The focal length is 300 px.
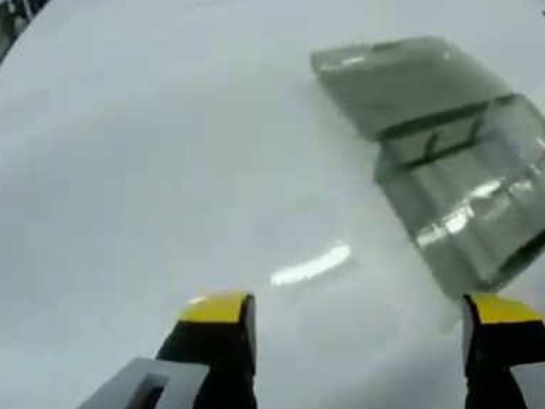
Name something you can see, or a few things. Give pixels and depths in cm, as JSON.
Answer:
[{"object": "white table", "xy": [143, 152], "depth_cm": 24.9}]

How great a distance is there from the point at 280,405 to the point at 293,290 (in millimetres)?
74

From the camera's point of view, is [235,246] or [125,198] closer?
[235,246]

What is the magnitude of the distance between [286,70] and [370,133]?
14.0 cm

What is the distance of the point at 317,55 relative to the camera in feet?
0.811

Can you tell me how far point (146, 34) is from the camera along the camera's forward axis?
0.360m

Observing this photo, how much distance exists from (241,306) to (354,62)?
0.240 meters

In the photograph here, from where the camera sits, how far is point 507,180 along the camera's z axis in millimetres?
198

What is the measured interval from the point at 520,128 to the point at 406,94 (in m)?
0.117

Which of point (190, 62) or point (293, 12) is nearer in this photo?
point (190, 62)

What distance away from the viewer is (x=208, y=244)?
20.3 centimetres

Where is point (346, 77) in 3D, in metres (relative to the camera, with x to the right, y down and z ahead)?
(0.062, -0.112, 0.243)

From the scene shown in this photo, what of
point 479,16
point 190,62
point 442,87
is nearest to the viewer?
point 442,87

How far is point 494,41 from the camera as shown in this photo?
306 mm

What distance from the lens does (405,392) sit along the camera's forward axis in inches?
5.58

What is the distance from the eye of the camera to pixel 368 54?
0.834 feet

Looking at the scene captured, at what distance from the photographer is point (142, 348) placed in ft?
0.563

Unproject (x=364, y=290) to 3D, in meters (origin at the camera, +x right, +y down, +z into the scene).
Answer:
(0.055, 0.055, 0.177)
